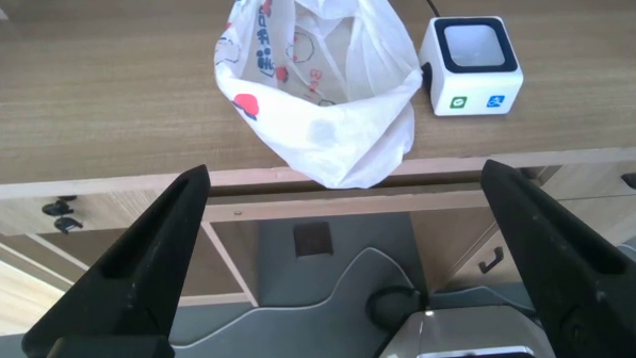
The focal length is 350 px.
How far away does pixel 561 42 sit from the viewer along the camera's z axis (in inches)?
21.19

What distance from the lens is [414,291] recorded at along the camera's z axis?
1.018 m

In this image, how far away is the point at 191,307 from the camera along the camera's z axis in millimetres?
995

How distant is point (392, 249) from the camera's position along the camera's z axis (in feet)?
3.571

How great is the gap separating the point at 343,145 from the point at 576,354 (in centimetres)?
27.1

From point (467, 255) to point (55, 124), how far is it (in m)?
0.759

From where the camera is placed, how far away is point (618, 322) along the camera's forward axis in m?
0.071

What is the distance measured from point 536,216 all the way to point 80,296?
0.388 feet

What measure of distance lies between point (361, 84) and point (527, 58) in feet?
0.840

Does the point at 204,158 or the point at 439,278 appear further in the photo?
the point at 439,278

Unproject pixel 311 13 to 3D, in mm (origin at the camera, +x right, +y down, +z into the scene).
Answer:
(-10, -253, 543)

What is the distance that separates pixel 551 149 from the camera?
16.45 inches

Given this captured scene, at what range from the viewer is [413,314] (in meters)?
0.880

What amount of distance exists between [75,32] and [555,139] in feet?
2.286

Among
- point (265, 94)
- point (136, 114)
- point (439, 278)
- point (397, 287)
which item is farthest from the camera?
point (397, 287)

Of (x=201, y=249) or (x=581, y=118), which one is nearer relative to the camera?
(x=581, y=118)

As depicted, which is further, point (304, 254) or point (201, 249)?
point (304, 254)

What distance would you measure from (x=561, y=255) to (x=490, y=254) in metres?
0.717

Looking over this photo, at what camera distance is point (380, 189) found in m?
0.492

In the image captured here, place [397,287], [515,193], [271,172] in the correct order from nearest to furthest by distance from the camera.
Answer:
[515,193], [271,172], [397,287]

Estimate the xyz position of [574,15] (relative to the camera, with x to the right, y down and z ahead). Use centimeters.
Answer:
(41.6, -26.5, 58.1)

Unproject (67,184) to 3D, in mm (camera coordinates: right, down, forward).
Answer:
(-283, 7, 388)

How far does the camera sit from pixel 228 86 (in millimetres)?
324
